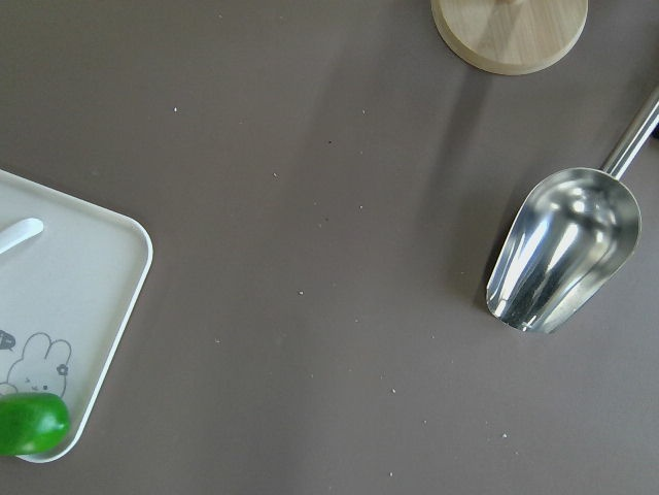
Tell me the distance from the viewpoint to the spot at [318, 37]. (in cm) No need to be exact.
46 cm
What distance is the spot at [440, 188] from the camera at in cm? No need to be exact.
44 cm
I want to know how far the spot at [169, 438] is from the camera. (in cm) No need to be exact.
41 cm
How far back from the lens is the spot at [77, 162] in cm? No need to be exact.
45 cm
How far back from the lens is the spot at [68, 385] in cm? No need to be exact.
42 cm
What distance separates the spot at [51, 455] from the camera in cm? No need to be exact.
41 cm
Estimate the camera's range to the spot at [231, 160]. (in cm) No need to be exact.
45 cm
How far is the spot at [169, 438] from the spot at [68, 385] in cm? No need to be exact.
10 cm
